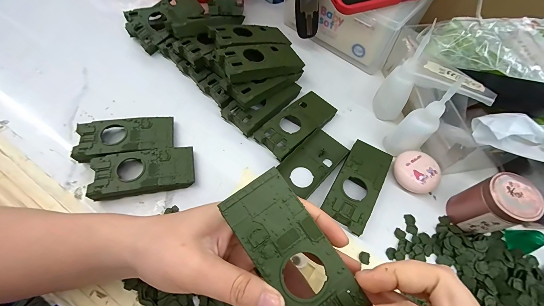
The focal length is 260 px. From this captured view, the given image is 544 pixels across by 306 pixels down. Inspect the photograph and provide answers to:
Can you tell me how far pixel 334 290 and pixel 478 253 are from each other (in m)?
0.193

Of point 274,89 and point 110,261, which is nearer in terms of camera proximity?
point 110,261

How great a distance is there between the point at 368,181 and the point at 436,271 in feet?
0.458

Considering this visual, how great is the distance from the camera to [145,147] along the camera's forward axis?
29.7 cm

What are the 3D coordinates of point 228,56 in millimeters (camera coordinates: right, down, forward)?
(-50, -112, 305)

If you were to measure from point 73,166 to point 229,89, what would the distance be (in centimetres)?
19.9

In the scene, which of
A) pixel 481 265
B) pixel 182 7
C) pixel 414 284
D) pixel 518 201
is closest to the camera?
pixel 414 284

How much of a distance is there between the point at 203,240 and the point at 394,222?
0.680 ft

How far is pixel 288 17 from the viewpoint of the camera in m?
0.420

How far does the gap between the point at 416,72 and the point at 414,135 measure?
69mm

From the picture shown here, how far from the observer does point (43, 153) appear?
30.9cm

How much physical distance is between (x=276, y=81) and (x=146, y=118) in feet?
0.538

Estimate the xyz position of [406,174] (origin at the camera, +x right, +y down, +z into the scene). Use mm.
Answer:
(146, 23, 284)

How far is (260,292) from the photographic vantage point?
0.493ft

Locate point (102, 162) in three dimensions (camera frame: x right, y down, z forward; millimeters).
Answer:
(-180, 10, 279)

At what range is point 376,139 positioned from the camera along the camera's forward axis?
1.083 ft

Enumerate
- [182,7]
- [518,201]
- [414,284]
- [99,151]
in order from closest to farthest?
[414,284] → [518,201] → [99,151] → [182,7]

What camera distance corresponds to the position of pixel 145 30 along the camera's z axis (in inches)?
14.50

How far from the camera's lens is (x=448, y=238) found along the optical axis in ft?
0.872

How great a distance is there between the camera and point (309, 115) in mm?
323

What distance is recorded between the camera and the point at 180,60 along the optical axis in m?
0.356

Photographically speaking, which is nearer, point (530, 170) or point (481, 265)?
point (481, 265)
